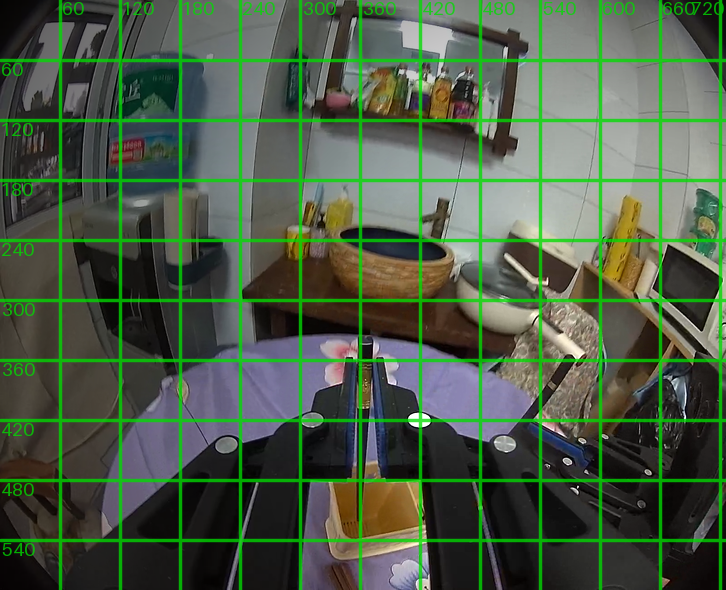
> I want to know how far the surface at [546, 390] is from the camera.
approx. 140 millimetres
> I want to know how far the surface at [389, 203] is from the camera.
approx. 1027 millimetres
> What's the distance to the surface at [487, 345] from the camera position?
approx. 696 millimetres
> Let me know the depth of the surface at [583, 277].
approx. 989 millimetres
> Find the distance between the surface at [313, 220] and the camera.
approx. 1022 millimetres
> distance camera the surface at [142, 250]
approx. 486 millimetres
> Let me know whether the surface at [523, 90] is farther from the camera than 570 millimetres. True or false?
true
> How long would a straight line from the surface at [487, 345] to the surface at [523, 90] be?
approx. 974 millimetres
